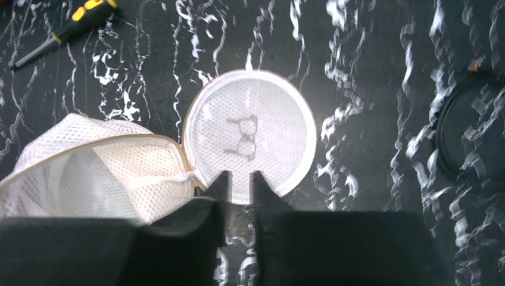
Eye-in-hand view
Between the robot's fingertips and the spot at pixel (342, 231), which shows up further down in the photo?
The spot at pixel (342, 231).
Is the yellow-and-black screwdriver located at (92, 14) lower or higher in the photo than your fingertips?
Higher.
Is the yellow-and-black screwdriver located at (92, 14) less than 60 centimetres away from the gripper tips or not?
Yes.
